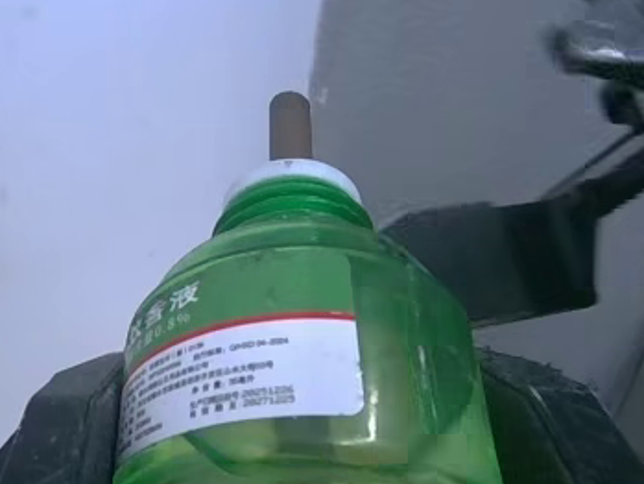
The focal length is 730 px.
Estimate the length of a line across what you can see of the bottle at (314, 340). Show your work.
Physical span ≈ 3.8 cm
Edges: (128, 340), (471, 340)
Span in pixels = 471 - 128 = 343 px
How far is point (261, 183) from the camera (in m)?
0.10
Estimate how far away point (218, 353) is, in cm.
7.0
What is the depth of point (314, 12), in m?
0.66
